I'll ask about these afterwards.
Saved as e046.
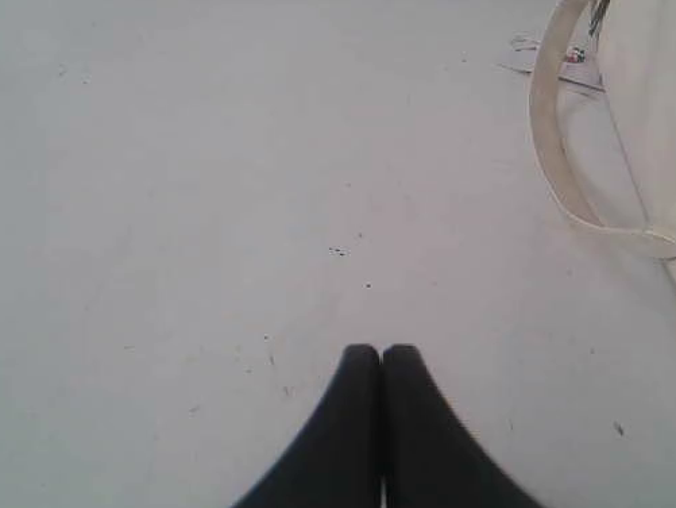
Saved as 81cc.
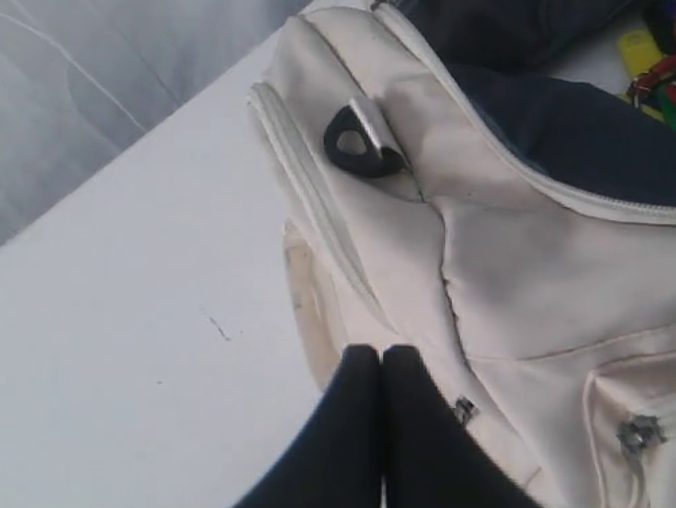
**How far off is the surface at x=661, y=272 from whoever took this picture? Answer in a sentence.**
The estimated depth of the surface at x=661, y=272 from the camera is 20.5 centimetres.

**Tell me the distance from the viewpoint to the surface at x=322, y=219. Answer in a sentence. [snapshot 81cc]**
The distance from the camera to the surface at x=322, y=219 is 27.1 centimetres.

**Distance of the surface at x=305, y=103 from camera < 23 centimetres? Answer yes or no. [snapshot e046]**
no

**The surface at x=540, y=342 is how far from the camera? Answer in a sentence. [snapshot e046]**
By my estimate, the surface at x=540, y=342 is 28.2 centimetres from the camera.

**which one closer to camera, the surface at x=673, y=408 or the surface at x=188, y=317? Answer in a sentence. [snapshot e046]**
Of the surface at x=188, y=317 and the surface at x=673, y=408, the one nearer the lens is the surface at x=673, y=408.

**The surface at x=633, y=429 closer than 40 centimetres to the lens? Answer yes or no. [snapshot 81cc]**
yes

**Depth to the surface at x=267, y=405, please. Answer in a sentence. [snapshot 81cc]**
Looking through the camera, the surface at x=267, y=405 is about 44.0 centimetres away.

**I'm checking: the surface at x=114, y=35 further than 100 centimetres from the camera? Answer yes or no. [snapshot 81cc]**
no

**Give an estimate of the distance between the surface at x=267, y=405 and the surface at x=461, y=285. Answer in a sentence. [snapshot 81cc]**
Measured in 3D, the distance from the surface at x=267, y=405 to the surface at x=461, y=285 is 25.4 centimetres.

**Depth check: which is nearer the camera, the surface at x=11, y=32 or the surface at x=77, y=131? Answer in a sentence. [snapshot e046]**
Depth-wise, of the surface at x=11, y=32 and the surface at x=77, y=131, the nearer is the surface at x=77, y=131.

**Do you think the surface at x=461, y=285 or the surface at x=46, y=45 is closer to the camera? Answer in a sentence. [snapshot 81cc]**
Of the surface at x=461, y=285 and the surface at x=46, y=45, the lower depth value goes to the surface at x=461, y=285.

